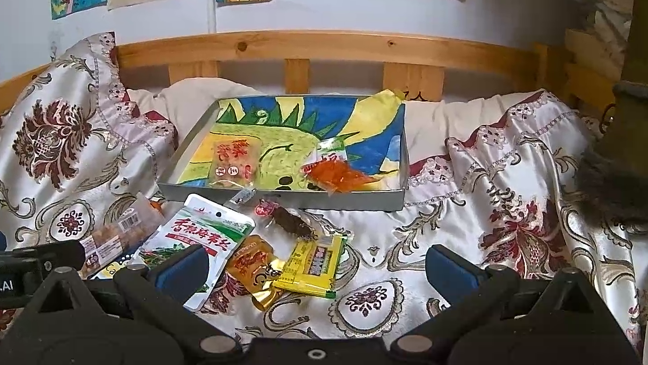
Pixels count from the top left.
If you slide a card upward over the picture from the bottom, which of the orange-pink packet at (232,162) or the yellow packet at (316,264) disappears later? Answer: the orange-pink packet
If a sensor reports each object's distance from the lens in meters, which reading would be higher, the yellow packet at (316,264) or the wooden bed rail at (336,46)? Answer: the wooden bed rail
Suppose a gust pushed the wooden bed rail at (336,46) leftward in the camera's view. Would that bring it nearer to the orange-pink packet at (232,162) side to side? Answer: yes
If I exchange the positions of the orange-pink packet at (232,162) and the red-orange packet at (340,177), which way does the orange-pink packet at (232,162) travel in this photo, right or left? Answer: right
